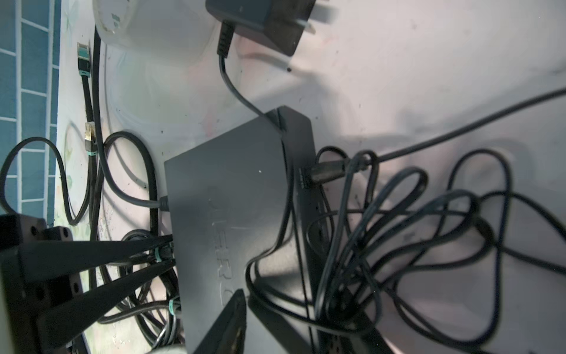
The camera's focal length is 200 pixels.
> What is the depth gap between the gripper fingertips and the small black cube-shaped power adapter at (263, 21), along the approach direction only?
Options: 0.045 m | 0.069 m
0.045 m
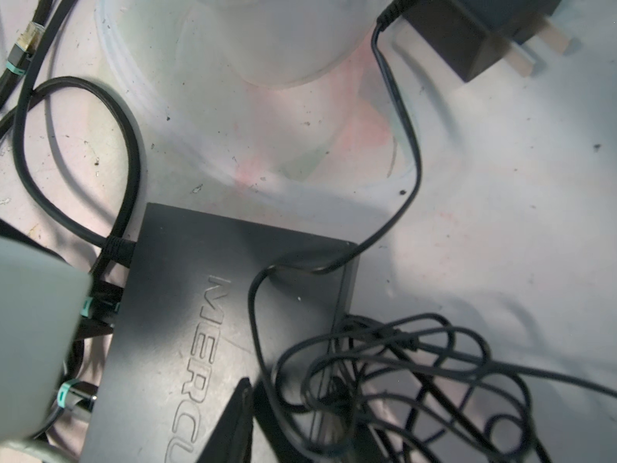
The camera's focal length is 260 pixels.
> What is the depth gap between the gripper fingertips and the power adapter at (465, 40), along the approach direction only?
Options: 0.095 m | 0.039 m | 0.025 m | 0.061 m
0.061 m
